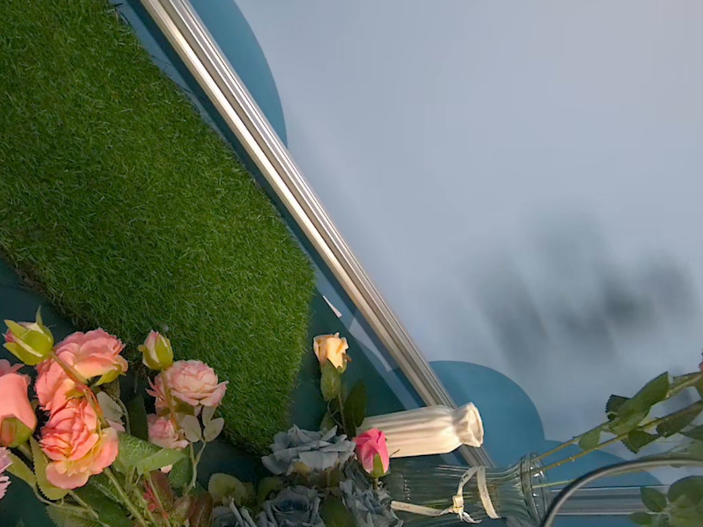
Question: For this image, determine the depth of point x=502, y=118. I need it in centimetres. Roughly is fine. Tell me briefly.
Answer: Estimated at 55 cm.

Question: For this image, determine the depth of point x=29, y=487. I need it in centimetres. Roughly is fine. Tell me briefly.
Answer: Estimated at 27 cm.

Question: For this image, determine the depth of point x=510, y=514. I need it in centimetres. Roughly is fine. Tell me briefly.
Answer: Estimated at 61 cm.

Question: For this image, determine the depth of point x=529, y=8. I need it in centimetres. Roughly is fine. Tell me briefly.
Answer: Estimated at 49 cm.

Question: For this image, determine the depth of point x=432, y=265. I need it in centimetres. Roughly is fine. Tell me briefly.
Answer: Estimated at 67 cm.

